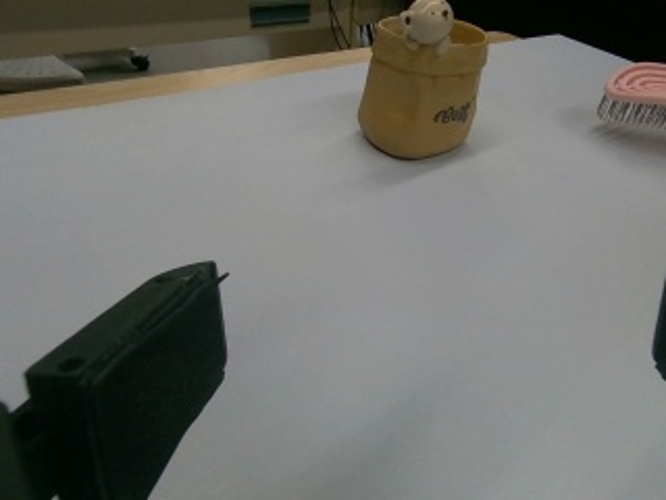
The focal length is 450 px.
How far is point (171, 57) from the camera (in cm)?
198.0
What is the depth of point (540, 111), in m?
0.416
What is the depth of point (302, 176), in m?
0.288
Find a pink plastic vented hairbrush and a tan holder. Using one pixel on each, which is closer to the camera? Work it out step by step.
Pink plastic vented hairbrush: pixel (662, 96), depth ≈ 35.6 cm
Tan holder: pixel (417, 109), depth ≈ 29.3 cm
Compare the depths: 29.3 < 35.6
Closer: tan holder
